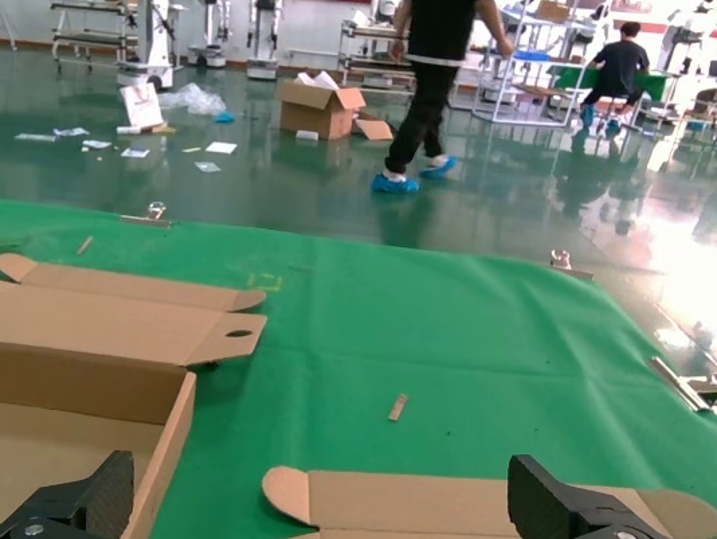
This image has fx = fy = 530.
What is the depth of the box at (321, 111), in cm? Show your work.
Physical size ~ 56.4 cm
Edges: (283, 107), (352, 115)
Size in pixels = sqrt((352 - 283)**2 + (115 - 107)**2) = 69 px
Depth = focal length * physical size / size in pixels = 530 * 56.4 / 69 = 433.2 cm
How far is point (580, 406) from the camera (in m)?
0.464
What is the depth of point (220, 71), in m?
6.550
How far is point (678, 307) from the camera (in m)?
2.342
